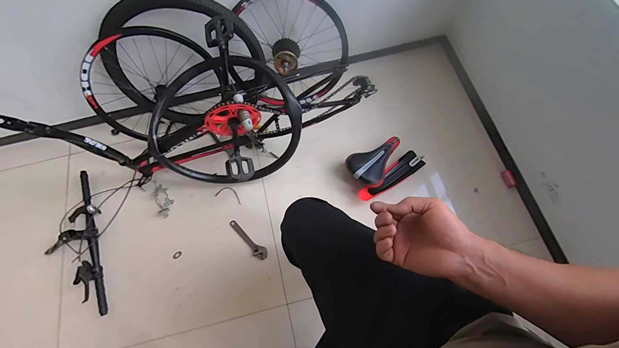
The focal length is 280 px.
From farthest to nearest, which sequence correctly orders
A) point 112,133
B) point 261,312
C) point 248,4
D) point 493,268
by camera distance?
point 112,133 > point 261,312 > point 248,4 > point 493,268

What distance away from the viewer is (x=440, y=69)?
1.148m

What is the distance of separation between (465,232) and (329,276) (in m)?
0.257

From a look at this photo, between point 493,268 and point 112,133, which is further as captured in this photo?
point 112,133

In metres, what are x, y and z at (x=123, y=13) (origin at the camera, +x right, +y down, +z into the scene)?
(-0.557, -0.480, 0.842)

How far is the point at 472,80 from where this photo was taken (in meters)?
1.144

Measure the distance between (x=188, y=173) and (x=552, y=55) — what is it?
3.880ft

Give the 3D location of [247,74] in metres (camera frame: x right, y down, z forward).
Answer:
(-0.251, -0.407, 1.147)

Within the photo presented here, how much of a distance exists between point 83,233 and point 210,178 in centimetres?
50.8

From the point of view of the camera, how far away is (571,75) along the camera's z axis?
74.7cm

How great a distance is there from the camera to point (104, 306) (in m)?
0.992

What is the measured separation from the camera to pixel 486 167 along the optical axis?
3.447 ft

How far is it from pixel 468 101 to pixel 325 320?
98.1 cm

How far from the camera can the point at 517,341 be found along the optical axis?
372mm

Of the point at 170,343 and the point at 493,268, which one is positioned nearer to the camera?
the point at 493,268

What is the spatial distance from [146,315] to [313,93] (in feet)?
3.416

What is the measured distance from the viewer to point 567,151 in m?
0.814

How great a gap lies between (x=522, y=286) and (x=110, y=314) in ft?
3.976

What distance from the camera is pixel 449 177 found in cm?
116.2

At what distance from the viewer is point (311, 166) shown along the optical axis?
1136mm

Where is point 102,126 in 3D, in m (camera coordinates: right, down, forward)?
(-0.889, -0.205, 1.210)

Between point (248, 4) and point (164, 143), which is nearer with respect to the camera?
point (248, 4)

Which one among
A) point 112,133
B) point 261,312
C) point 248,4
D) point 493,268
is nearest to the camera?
point 493,268
